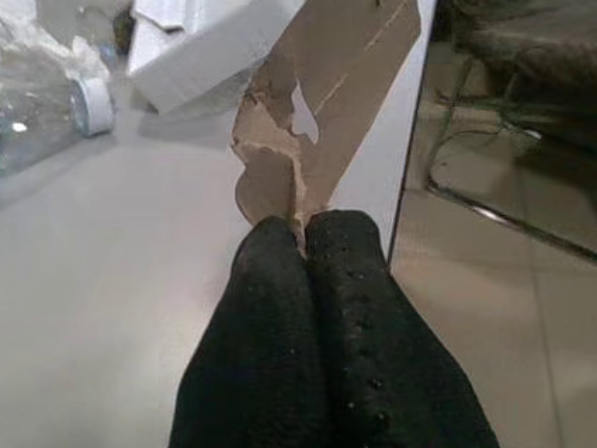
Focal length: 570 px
1. How far from the camera would you say the spot at pixel (124, 148) is?
roughly 298 mm
2. In this photo, does the spot at pixel (548, 301) lie less than 2000 mm from the point the shot was taken from? Yes or no?
yes
3. depth of the spot at pixel (94, 156)
roughly 294 mm
